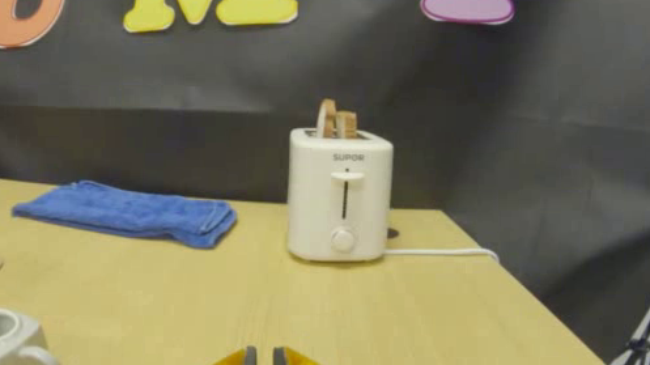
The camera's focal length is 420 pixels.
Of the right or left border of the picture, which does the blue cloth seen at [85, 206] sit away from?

right

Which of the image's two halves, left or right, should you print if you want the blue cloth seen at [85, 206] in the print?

left

